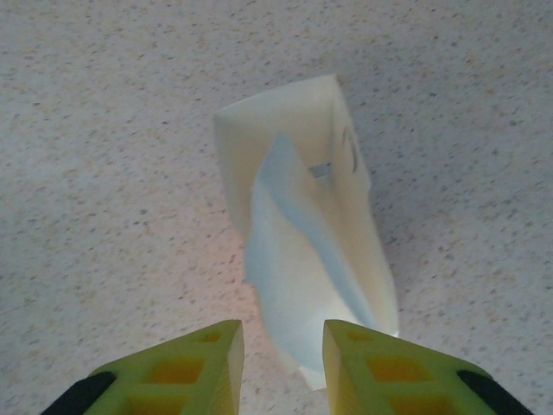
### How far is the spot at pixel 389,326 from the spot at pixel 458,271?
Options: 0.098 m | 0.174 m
0.098 m

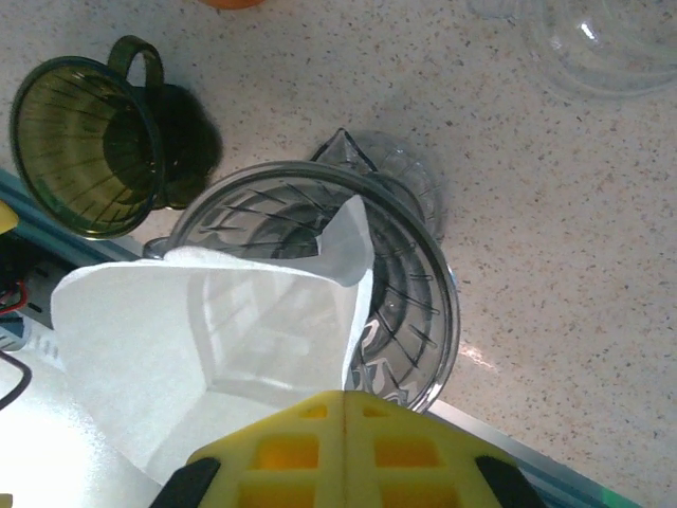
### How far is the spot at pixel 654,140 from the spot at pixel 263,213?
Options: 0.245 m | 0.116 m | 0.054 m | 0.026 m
0.245 m

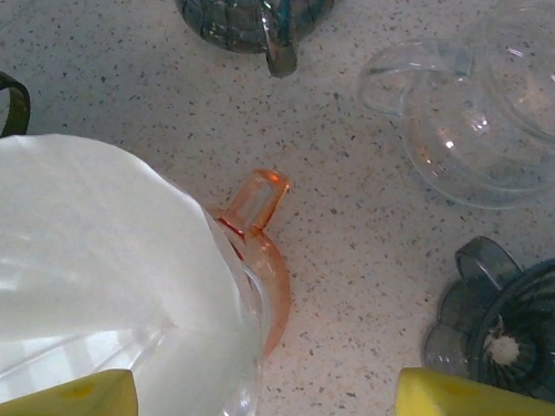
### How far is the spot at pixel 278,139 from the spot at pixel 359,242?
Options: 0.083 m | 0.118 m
0.083 m

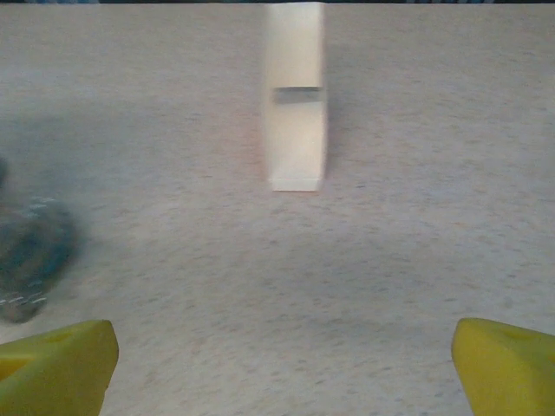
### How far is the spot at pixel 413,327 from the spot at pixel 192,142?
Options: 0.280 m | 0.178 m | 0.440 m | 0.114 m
0.280 m

